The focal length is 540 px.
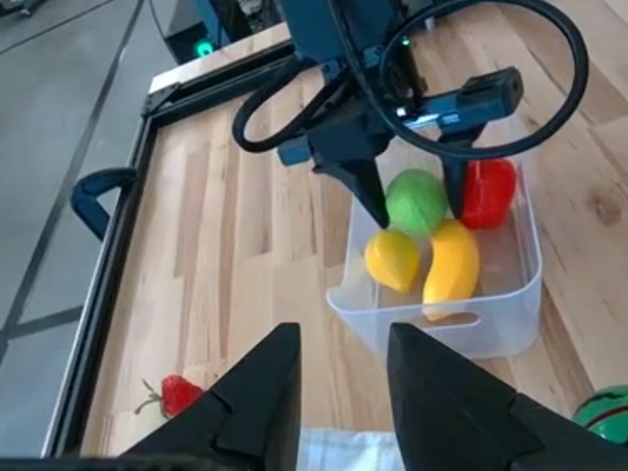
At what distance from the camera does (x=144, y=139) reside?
2.631ft

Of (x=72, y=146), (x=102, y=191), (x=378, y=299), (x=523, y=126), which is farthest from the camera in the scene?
(x=72, y=146)

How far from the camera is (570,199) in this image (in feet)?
1.492

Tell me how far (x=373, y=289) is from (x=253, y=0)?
2493 mm

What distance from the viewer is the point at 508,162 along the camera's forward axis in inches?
16.39

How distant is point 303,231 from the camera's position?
55.8cm

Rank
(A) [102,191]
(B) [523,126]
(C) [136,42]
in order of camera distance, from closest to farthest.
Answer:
1. (B) [523,126]
2. (A) [102,191]
3. (C) [136,42]

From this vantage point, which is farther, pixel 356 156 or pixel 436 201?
pixel 436 201

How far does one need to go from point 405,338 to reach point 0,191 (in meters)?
3.739

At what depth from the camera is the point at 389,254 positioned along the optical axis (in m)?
0.416

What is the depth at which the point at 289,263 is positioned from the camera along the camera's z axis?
535 millimetres

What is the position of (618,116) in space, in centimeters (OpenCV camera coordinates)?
(27.7, -10.8, 49.7)

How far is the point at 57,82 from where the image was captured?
13.837 feet

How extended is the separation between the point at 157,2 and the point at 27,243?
269.7cm

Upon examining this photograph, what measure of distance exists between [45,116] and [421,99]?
408.2 cm

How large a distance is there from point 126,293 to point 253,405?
22.42 inches

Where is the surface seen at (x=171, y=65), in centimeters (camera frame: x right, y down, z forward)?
(-93.9, -111.2, 358.0)

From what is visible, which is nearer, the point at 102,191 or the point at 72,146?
the point at 102,191

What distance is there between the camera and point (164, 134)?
82.4 centimetres

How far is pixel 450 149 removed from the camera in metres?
0.345

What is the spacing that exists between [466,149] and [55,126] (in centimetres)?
383.9

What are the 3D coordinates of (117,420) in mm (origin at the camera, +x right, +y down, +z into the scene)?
(-178, 168, 480)

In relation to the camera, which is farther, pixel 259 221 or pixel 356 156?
pixel 259 221
